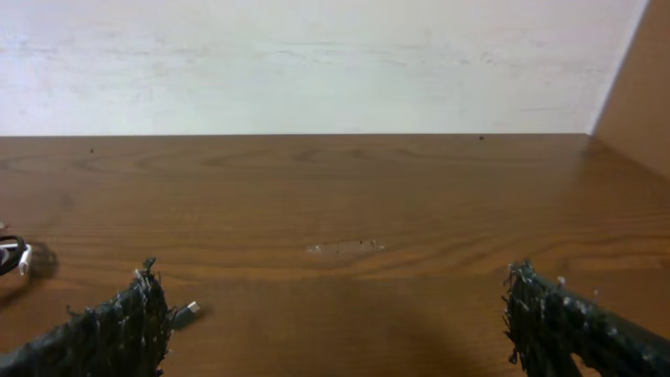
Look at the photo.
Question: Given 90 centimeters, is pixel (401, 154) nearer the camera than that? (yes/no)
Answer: Yes

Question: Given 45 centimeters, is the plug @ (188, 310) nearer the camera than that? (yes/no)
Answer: Yes

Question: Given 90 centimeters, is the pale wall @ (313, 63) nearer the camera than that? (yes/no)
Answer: Yes

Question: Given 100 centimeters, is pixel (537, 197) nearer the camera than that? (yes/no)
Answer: Yes

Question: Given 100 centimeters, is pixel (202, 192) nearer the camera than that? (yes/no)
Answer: Yes

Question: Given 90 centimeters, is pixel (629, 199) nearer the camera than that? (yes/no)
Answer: Yes

